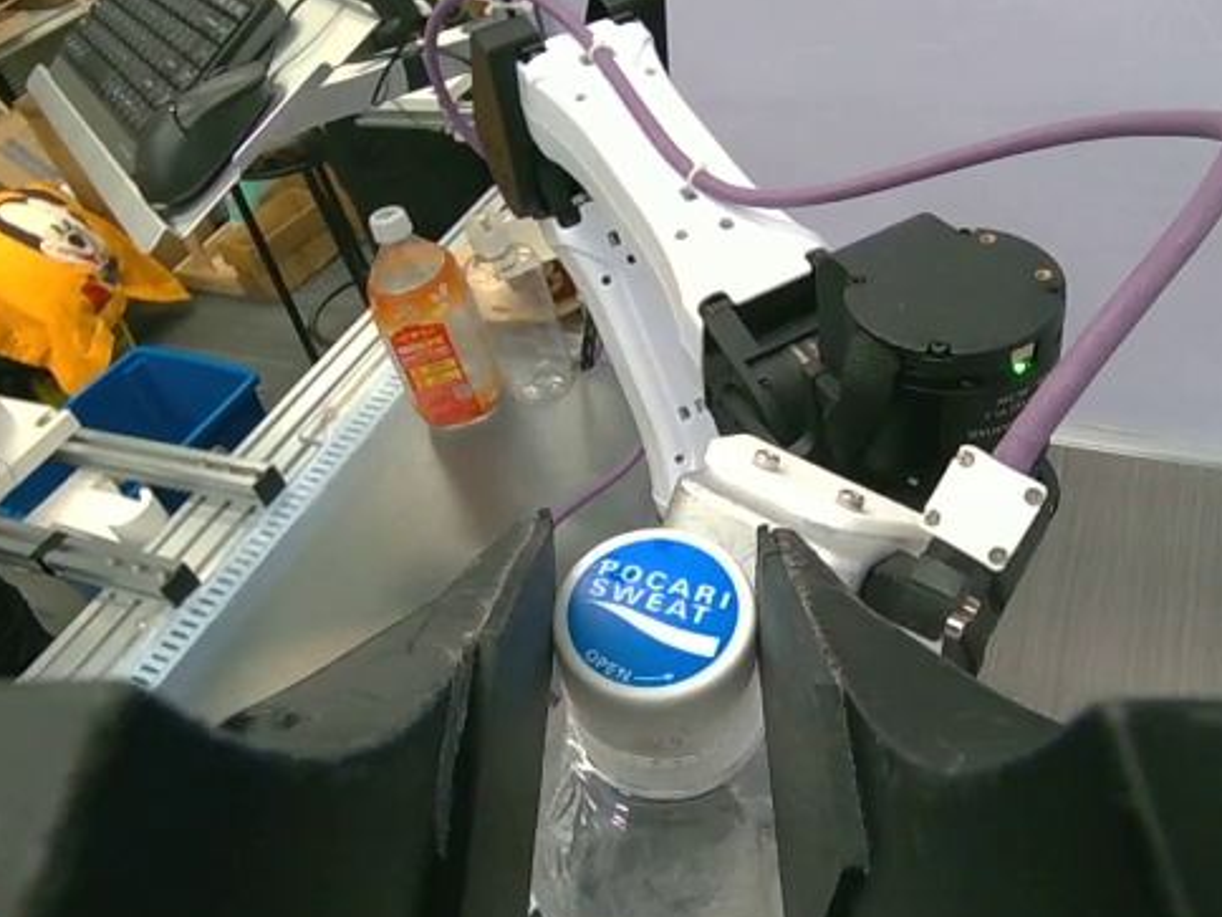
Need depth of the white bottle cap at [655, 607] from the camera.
About 5.3 in.
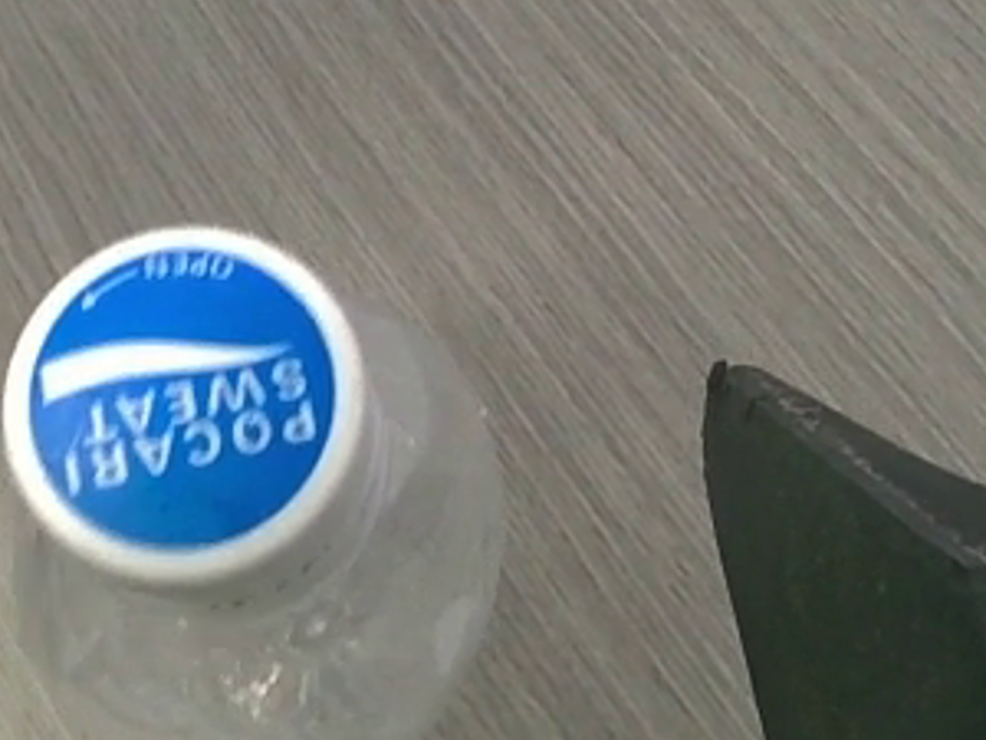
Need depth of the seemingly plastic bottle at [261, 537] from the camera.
About 3.9 in.
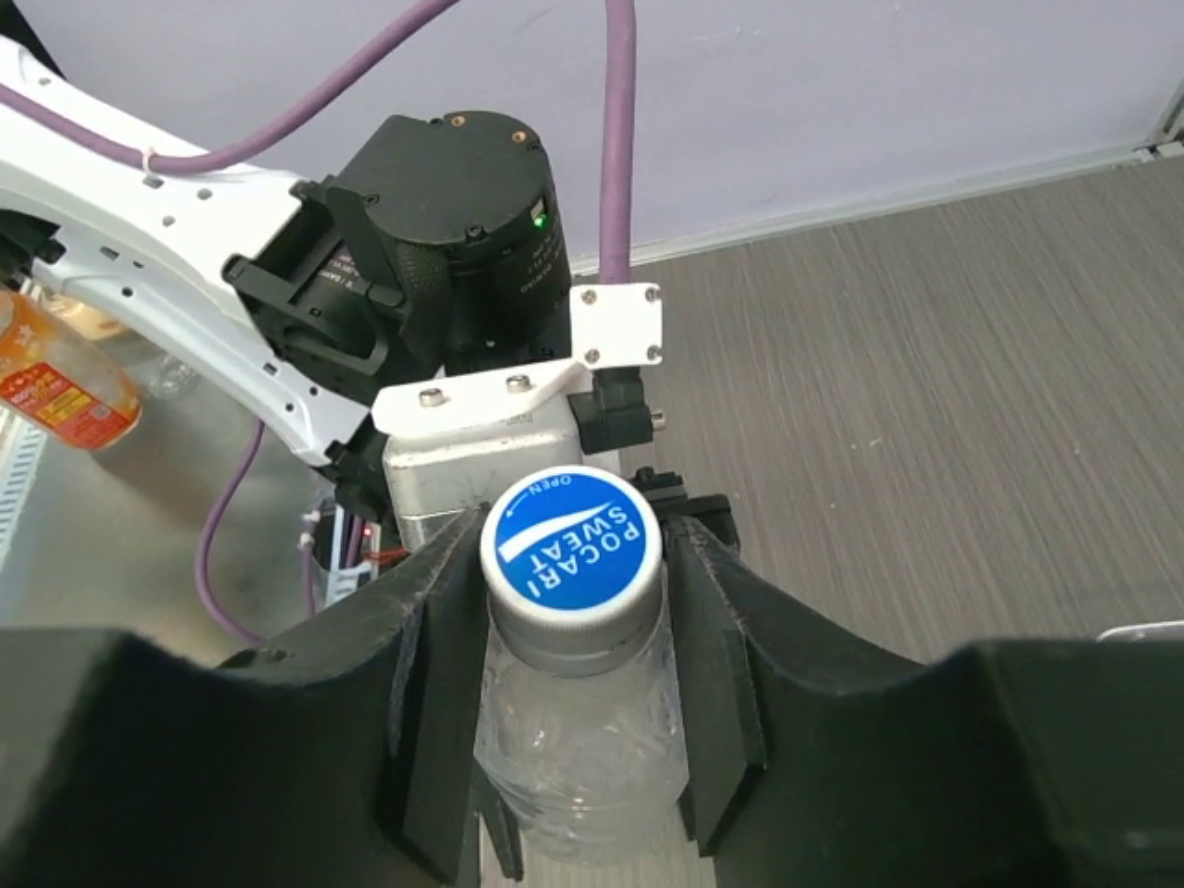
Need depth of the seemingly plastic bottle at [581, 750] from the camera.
About 5.7 in.
